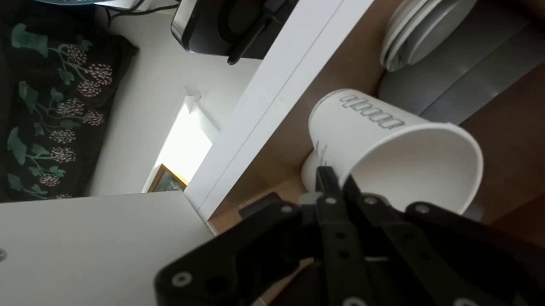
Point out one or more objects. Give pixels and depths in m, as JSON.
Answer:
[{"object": "cup", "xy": [353, 123], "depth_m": 0.171}]

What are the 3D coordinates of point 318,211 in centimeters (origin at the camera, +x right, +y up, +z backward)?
(1.7, -2.2, -12.0)

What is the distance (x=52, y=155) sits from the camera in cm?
116.3

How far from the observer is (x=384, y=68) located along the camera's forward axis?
14.07 inches

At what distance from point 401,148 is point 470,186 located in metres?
0.041

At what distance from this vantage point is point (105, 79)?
39.54 inches

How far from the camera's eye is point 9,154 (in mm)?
1226

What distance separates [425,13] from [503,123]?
0.334m

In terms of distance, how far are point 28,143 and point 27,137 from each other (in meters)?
0.023

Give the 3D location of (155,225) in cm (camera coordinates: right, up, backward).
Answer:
(-11.9, -7.1, -31.3)

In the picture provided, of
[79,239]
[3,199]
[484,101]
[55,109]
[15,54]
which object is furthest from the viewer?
[3,199]

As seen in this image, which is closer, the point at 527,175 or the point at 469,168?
the point at 469,168

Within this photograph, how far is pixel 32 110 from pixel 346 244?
1.318 m

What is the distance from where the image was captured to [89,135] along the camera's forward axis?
1158 mm

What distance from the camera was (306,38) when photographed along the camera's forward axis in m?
0.250

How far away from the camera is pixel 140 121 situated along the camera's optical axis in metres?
1.094

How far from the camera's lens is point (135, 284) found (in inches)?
9.62

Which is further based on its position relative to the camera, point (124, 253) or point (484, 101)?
point (484, 101)
